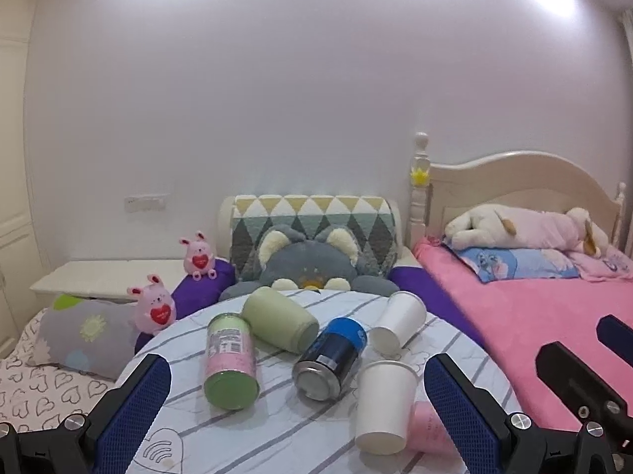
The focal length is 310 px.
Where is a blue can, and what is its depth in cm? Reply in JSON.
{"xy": [322, 370], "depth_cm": 34.1}
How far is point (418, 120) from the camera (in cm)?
118.0
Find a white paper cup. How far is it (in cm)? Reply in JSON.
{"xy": [386, 384], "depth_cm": 30.0}
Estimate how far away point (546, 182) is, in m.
1.180
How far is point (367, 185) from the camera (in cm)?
131.6
